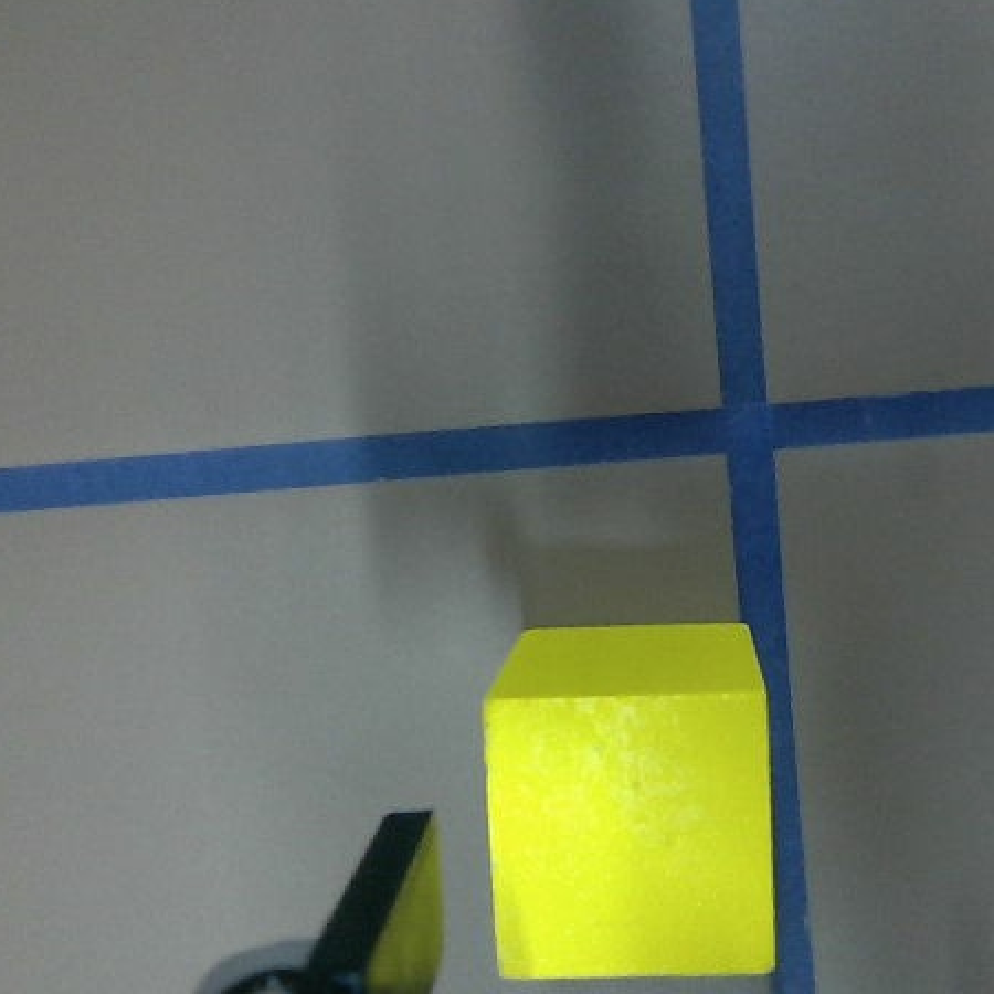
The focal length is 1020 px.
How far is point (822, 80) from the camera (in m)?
0.213
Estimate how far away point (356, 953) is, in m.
0.112
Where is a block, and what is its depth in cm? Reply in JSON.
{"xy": [624, 730], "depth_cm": 17.7}
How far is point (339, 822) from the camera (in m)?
0.231
